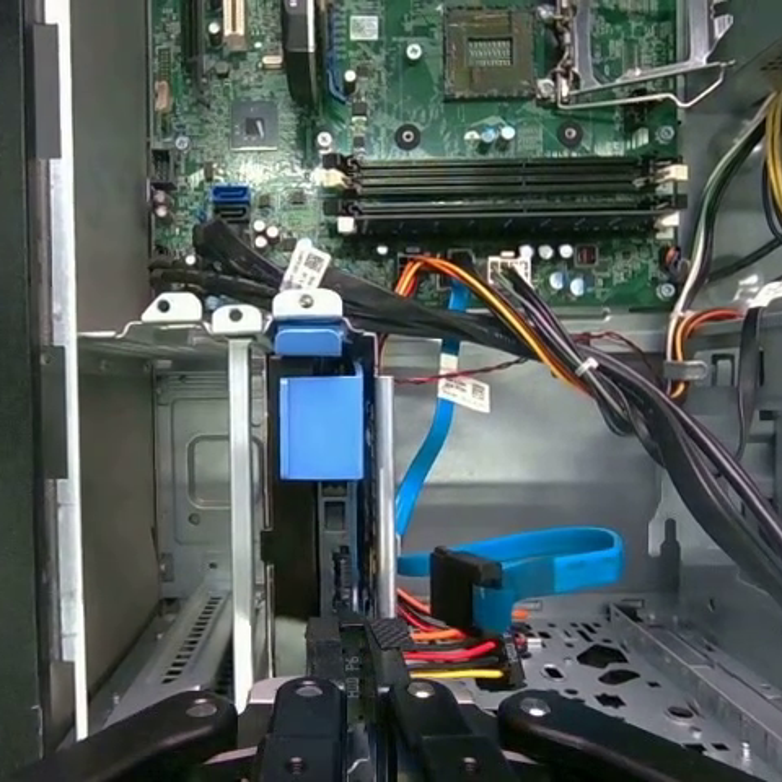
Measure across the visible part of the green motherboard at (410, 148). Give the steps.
Real size: about 24.4 cm
Opposite edges: (150, 142), (674, 156)
Size in pixels = sqrt((674 - 150)^2 + (156 - 142)^2) = 524 px
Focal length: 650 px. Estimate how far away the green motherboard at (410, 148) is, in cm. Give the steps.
Depth = focal length * real size / size in pixels = 650 * 24.4 / 524 = 30.3 cm
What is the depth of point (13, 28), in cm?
14.7
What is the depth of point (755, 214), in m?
0.305
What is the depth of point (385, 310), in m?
0.241
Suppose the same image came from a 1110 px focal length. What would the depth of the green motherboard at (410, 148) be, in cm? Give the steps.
Depth = focal length * real size / size in pixels = 1110 * 24.4 / 524 = 51.7 cm
